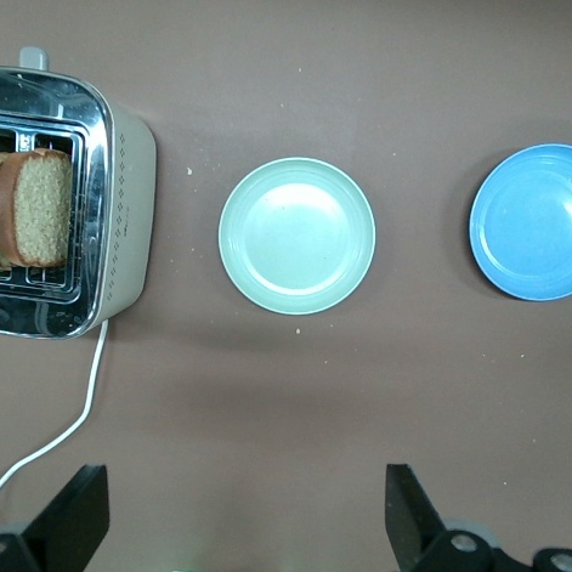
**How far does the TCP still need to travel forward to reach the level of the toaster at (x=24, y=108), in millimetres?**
about 274 mm

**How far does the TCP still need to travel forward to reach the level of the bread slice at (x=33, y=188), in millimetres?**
about 261 mm

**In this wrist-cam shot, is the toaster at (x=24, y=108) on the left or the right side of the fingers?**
left

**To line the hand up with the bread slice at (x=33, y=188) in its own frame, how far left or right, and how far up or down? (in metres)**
0.206 m to the left, 0.135 m up

